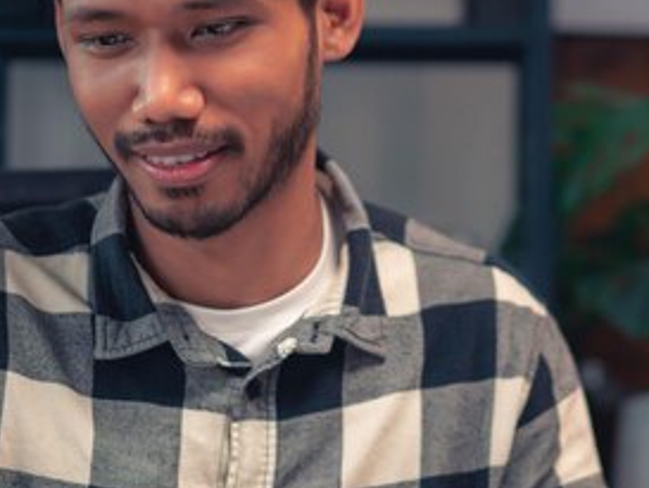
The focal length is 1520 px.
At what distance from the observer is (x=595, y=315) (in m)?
1.77

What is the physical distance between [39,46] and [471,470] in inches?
33.2

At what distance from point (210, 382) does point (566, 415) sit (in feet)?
0.95

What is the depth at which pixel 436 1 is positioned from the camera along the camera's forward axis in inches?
75.7

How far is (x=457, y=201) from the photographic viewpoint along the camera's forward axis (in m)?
1.97

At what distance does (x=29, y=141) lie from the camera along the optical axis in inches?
76.6

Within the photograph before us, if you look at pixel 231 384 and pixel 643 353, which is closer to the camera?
pixel 231 384

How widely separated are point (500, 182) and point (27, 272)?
0.96m

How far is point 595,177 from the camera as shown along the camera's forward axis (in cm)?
170

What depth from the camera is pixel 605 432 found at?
1.87m

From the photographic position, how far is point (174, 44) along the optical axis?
1009 millimetres

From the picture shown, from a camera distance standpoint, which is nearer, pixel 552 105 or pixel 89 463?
pixel 89 463

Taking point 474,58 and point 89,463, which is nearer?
point 89,463

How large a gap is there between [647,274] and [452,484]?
2.17 ft

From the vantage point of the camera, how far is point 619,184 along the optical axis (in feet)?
6.62

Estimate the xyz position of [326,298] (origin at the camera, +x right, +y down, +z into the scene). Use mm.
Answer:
(2, 41, 1145)

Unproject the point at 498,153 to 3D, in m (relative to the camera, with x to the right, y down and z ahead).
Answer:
(0.23, -0.12, 1.97)

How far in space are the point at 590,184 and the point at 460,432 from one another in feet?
2.08

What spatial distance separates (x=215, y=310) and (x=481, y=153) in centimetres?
92

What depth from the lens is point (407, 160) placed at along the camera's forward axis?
1.97 meters

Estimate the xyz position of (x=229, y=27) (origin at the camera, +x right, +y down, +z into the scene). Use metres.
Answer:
(-0.06, -0.14, 1.02)
